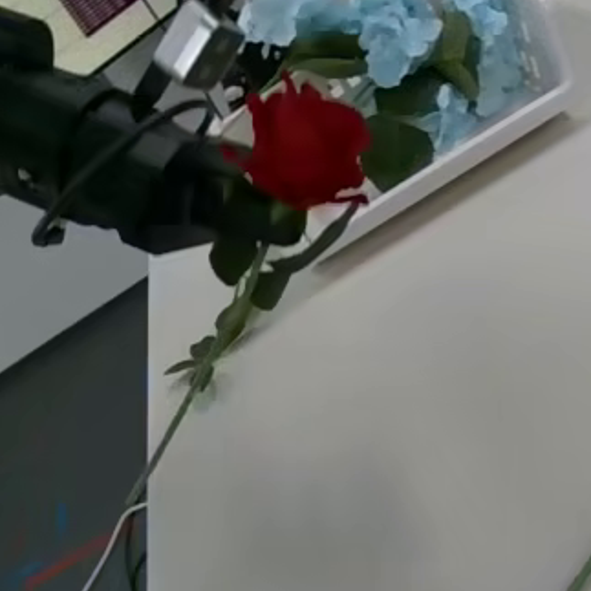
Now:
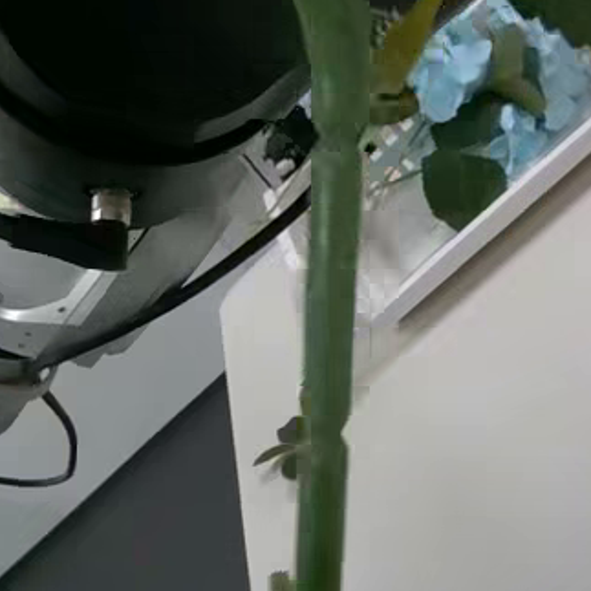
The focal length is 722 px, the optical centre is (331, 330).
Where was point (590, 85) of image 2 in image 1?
[522, 80]
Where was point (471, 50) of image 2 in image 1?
[423, 25]
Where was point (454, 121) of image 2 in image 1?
[397, 89]
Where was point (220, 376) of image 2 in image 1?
[137, 283]
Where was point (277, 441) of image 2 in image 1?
[188, 356]
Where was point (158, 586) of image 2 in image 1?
[48, 477]
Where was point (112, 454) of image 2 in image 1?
[16, 344]
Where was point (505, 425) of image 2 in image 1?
[391, 371]
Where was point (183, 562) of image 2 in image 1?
[77, 458]
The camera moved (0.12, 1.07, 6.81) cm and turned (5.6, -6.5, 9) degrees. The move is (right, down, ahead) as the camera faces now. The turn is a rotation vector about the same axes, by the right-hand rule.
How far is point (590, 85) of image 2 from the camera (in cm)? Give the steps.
Match in image 1: (522, 80)
Lens distortion: small
Corrected for the turn = (522, 80) rotated by (-5.6, 6.5, -9) degrees = (568, 117)
Parallax in y = 117 - 85 = 32 px
Pixels from centre = 117 - 330 = -213 px
Depth = (focal length * move down - pixels from centre * move ahead) / parallax = (722 * 1.07 - (-213) * 6.81) / 32 = (772.54 - (-1450.53)) / 32 = 2223.07 / 32 = 69.5 cm
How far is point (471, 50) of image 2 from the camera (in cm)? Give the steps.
Match in image 1: (423, 25)
Lens distortion: small
Corrected for the turn = (423, 25) rotated by (-5.6, 6.5, -9) degrees = (460, 84)
Parallax in y = 84 - 50 = 34 px
Pixels from centre = 84 - 330 = -246 px
Depth = (focal length * move down - pixels from centre * move ahead) / parallax = (722 * 1.07 - (-246) * 6.81) / 34 = (772.54 - (-1675.26)) / 34 = 2447.8 / 34 = 72.0 cm
